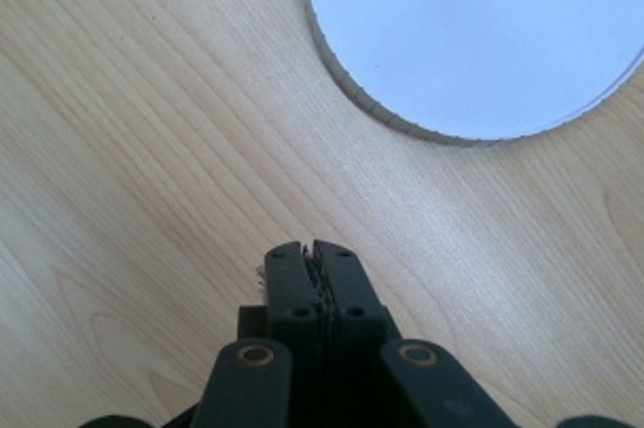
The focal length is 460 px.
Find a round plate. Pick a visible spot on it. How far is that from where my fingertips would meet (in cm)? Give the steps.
Where the fingertips would meet: pixel (304, 280), depth ~ 11.2 cm
Round plate: pixel (469, 70), depth ~ 21.4 cm
Ahead = object depth - fingertip depth = 21.4 - 11.2 = 10.2 cm
Right of the fingertips ~ 8.5 cm
Down from the fingertips ~ -9.2 cm
Straight-line distance = sqrt(ahead**2 + right**2 + down**2) = sqrt(10.2**2 + 8.5**2 + (-9.2)**2) = 16.2 cm
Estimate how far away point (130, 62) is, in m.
0.23
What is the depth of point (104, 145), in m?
0.23
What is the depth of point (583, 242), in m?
0.23
